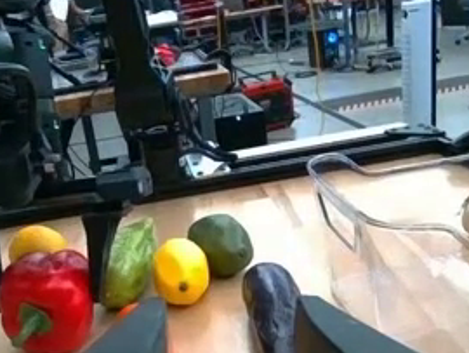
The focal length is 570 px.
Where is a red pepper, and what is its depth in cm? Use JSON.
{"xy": [46, 303], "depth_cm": 41.6}
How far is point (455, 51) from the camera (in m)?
4.929
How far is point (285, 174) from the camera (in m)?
0.754
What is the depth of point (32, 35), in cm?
40.0
